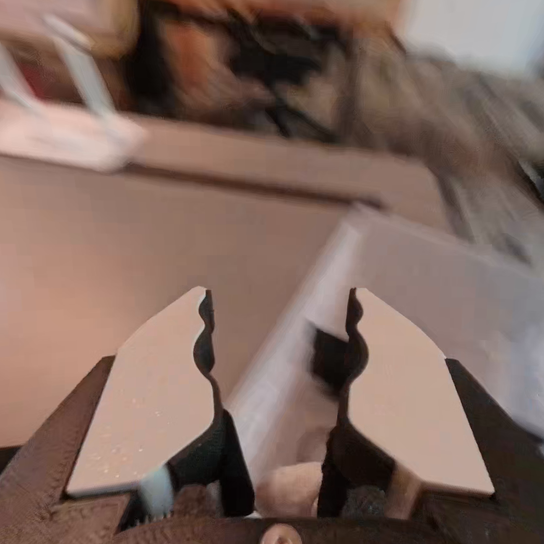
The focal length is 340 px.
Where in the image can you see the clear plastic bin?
(445, 302)

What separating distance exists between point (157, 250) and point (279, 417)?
0.264m

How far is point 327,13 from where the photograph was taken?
142.4 centimetres

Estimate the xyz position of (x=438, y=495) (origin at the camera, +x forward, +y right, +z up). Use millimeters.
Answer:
(55, 30, -41)

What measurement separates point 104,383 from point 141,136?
65.0 centimetres

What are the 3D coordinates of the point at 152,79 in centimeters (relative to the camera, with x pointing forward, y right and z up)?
(206.9, -66.9, 105.1)

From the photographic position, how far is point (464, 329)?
36.0 cm

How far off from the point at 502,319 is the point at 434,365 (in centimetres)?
31.4

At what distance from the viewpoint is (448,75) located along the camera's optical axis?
3.663 meters

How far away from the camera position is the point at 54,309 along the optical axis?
0.360m

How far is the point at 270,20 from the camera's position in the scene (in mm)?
1568

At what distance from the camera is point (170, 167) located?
1.906 feet

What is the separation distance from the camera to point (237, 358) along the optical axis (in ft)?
1.091

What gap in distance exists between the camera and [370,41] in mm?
4301
